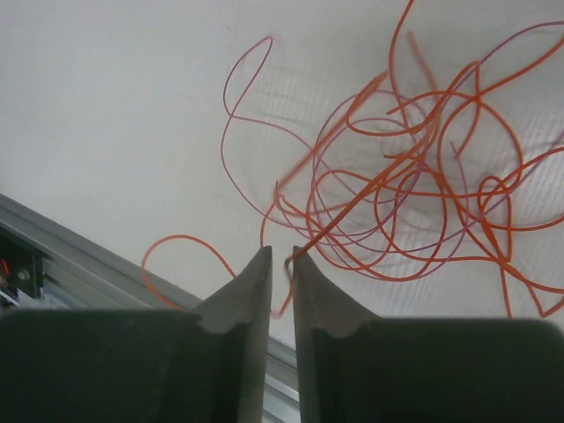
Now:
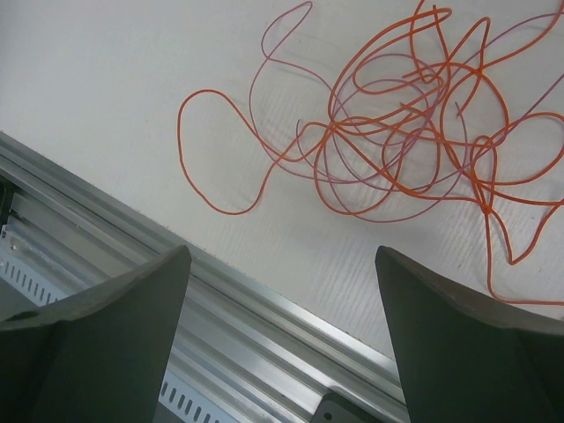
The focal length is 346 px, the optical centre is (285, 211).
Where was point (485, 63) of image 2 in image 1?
[483, 87]
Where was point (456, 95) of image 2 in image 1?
[452, 128]
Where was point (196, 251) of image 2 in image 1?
hidden
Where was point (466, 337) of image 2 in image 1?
on the gripper
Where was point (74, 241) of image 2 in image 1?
[100, 301]
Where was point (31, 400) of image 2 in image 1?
on the gripper
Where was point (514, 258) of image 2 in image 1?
[545, 310]
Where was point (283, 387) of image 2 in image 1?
out of view
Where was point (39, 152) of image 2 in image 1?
[52, 221]
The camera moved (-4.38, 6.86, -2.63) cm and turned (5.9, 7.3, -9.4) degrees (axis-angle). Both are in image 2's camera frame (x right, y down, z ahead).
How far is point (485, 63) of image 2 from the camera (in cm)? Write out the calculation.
Same point in image 1: (483, 87)
Lens distortion: small
With the camera's turn undone = (483, 87) rotated by (-5.9, -7.3, 9.4) degrees = (437, 159)
Parallax in y = 159 - 63 = 96 px
Pixels from centre = 159 - 211 = -52 px
Depth = (focal length * move down - pixels from centre * move ahead) / parallax = (346 * 6.86 - (-52) * (-2.63)) / 96 = (2373.56 - 136.76) / 96 = 2236.8 / 96 = 23.3 cm
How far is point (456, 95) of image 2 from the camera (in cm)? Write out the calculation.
Same point in image 1: (452, 128)
Lens distortion: small
With the camera's turn undone = (452, 128) rotated by (-5.9, -7.3, 9.4) degrees = (406, 191)
Parallax in y = 191 - 95 = 96 px
Pixels from centre = 191 - 211 = -20 px
Depth = (focal length * move down - pixels from centre * move ahead) / parallax = (346 * 6.86 - (-20) * (-2.63)) / 96 = (2373.56 - 52.6) / 96 = 2320.96 / 96 = 24.2 cm
